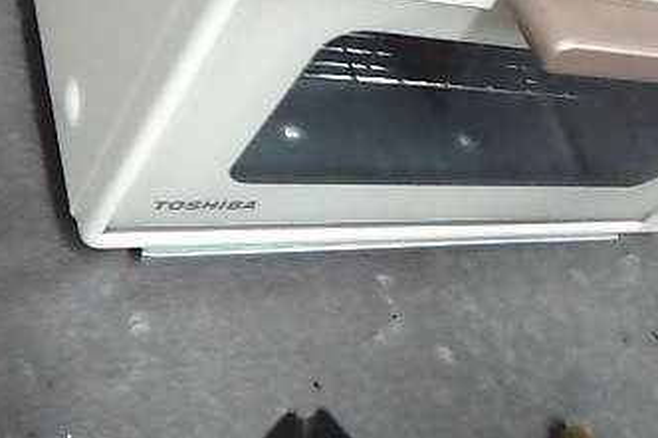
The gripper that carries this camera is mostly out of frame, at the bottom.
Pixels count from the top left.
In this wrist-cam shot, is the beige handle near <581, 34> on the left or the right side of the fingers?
right
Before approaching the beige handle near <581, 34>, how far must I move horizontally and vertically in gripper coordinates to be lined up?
right by 7.2 cm, up by 3.3 cm
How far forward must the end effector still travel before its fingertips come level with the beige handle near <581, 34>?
13.8 cm
